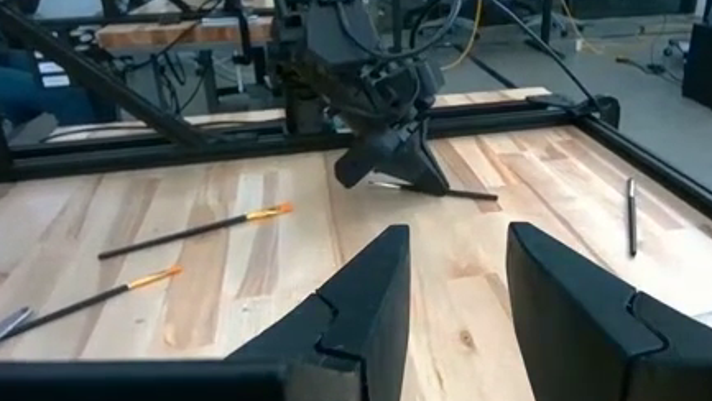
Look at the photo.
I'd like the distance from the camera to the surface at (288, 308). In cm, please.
42.2 centimetres

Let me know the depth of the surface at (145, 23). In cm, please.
161.2 centimetres

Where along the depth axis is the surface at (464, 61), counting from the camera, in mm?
3959 millimetres

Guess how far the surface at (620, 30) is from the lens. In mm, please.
4820 millimetres

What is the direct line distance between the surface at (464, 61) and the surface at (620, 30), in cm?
202.3 centimetres

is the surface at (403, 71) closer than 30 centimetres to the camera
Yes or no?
no

